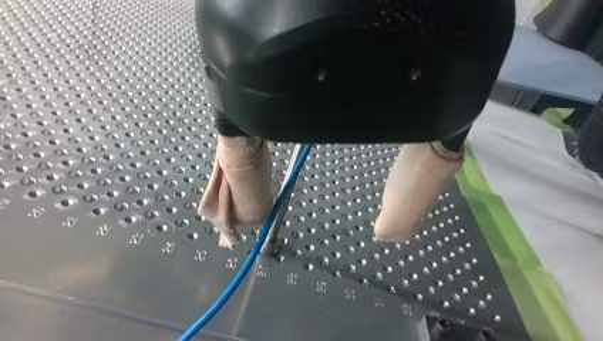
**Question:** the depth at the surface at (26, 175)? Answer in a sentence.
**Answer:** In camera coordinates, the surface at (26, 175) has a depth of 11.1 inches.

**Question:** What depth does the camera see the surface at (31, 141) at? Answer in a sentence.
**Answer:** The surface at (31, 141) is at a depth of 12.4 inches.

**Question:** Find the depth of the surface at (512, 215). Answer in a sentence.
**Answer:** The distance between the camera and the surface at (512, 215) comes out to 18.0 inches.

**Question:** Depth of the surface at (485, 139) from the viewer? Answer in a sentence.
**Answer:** Along the camera's viewing axis, the surface at (485, 139) is 25.4 inches out.

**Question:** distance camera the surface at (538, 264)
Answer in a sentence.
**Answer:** Looking through the camera, the surface at (538, 264) is about 15.2 inches away.

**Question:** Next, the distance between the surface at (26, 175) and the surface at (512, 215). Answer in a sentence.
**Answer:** Measured in 3D, the distance from the surface at (26, 175) to the surface at (512, 215) is 17.2 inches.

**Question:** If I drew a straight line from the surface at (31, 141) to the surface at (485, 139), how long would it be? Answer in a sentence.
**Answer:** Measured point to point, the surface at (31, 141) and the surface at (485, 139) are 22.5 inches apart.

